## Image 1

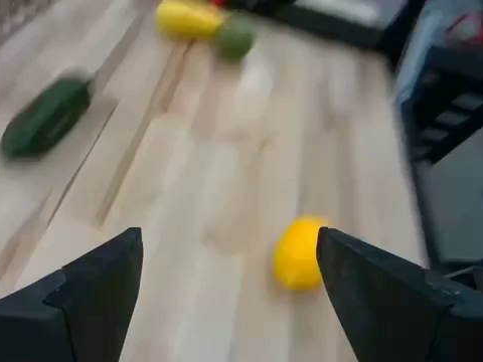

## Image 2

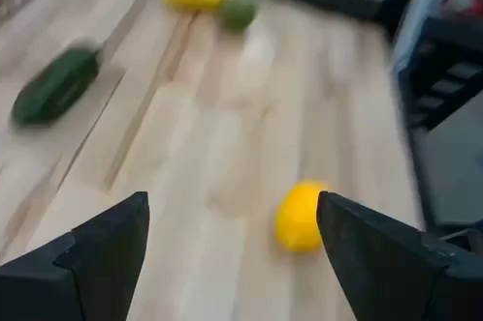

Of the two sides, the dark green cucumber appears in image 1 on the left.
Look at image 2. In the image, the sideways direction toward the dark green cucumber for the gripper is left.
